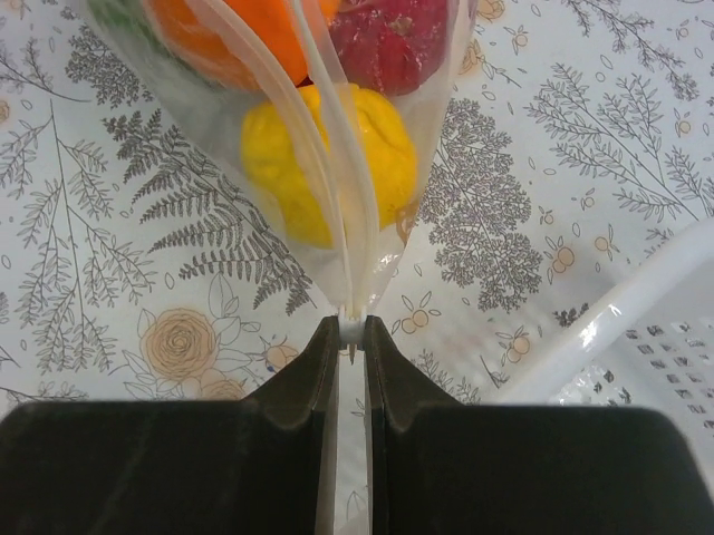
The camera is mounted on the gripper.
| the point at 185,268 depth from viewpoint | 9.7 inches. |
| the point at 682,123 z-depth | 10.8 inches. |
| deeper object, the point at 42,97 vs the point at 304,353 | The point at 42,97. |
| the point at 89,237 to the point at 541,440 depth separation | 8.3 inches. |
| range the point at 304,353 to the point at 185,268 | 6.4 inches. |
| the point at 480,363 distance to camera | 9.8 inches. |
